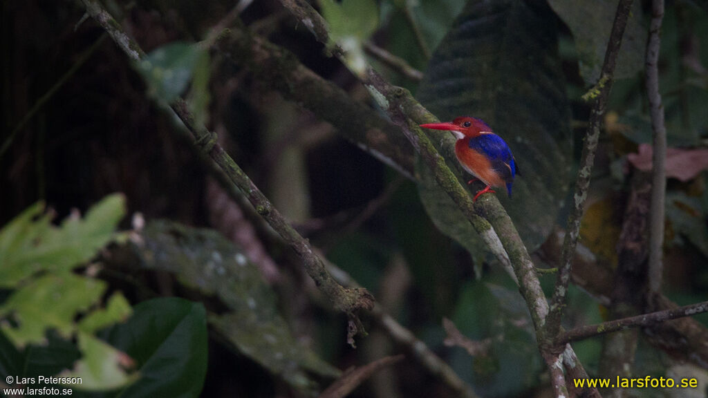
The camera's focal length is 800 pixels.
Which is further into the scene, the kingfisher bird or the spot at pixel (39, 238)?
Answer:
The kingfisher bird
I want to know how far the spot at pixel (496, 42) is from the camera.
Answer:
28.0in
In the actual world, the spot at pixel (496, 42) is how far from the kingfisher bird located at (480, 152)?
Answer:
7.9in
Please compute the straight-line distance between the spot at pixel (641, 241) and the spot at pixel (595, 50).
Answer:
7.0in
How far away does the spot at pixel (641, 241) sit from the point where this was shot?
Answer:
28.5in
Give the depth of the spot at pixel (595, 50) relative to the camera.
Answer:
27.4in
